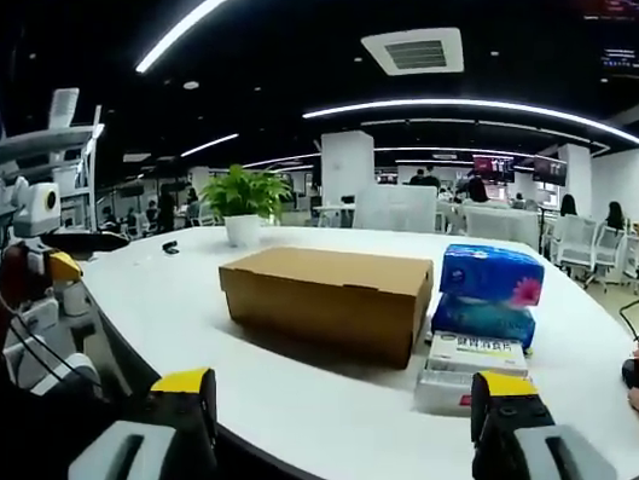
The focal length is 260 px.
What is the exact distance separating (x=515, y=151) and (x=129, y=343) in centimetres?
657.2

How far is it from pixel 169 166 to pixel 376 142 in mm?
4914

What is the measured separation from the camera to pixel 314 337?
1.006 ft

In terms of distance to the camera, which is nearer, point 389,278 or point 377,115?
point 389,278

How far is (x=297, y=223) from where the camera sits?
5.262m

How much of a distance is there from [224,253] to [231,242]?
0.118 meters

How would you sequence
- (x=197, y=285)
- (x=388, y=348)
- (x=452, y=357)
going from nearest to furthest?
(x=452, y=357) → (x=388, y=348) → (x=197, y=285)

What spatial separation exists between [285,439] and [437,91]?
4.401 meters

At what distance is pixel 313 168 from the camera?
5608mm

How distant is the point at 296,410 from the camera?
8.06 inches

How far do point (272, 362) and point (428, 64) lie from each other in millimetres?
3303

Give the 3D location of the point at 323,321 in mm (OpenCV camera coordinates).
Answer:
(4, 95, 288)

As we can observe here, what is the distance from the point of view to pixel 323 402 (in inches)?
8.51

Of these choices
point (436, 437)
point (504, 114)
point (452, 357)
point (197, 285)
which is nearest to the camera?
point (436, 437)

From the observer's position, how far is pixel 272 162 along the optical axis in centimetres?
557.1

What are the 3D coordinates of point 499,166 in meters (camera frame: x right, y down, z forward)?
(2.528, -1.111, 2.858)

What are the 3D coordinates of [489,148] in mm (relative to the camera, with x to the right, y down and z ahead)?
(3784, -2169, 4547)

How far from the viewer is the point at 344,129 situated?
5446 millimetres

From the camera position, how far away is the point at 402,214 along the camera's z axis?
134.2 cm

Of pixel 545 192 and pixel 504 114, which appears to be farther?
pixel 504 114

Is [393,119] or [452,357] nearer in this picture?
[452,357]

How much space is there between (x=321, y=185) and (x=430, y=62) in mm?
3781

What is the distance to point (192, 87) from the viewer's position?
290.7 centimetres
